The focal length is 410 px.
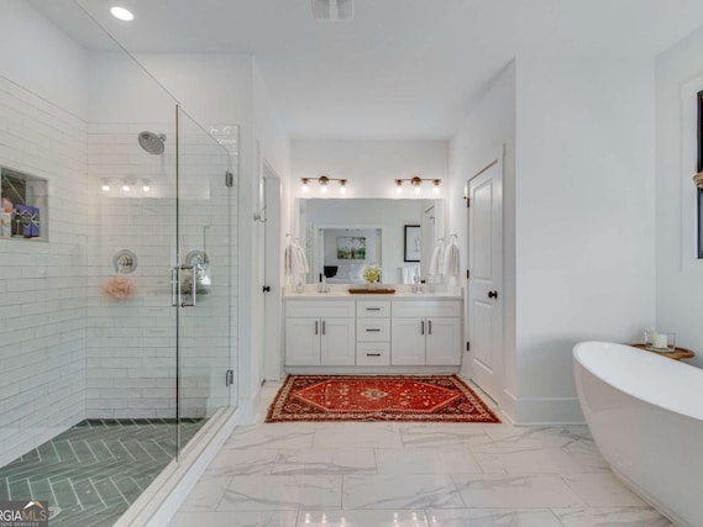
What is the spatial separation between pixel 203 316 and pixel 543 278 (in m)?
2.37

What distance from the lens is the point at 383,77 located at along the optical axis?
314 centimetres

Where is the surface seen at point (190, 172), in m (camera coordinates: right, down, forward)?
(-1.07, -0.61, 2.75)

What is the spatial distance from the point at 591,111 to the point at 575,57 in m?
0.39

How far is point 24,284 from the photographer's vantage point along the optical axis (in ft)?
6.99

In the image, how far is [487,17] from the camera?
238 centimetres

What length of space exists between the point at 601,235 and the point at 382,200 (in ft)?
8.02

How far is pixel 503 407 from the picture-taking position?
120 inches

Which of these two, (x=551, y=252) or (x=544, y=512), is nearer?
(x=544, y=512)

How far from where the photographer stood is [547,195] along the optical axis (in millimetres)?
2808

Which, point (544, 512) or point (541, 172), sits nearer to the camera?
point (544, 512)

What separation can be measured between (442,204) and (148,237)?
3.19 meters

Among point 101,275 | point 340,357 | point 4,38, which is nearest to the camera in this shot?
point 4,38

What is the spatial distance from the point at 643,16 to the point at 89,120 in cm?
348

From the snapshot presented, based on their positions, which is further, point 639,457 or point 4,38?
point 4,38

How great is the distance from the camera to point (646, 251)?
2806mm

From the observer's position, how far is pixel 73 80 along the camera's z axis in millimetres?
2675

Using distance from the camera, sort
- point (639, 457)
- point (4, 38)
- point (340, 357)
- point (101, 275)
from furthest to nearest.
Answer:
point (340, 357)
point (101, 275)
point (4, 38)
point (639, 457)

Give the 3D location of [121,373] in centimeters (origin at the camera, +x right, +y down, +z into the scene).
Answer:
(-150, 72, 270)

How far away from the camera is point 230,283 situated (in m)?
2.91

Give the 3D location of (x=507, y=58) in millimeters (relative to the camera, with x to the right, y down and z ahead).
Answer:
(1098, -1445, 2827)

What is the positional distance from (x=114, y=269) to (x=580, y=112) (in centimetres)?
333

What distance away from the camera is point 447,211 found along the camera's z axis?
4661 millimetres
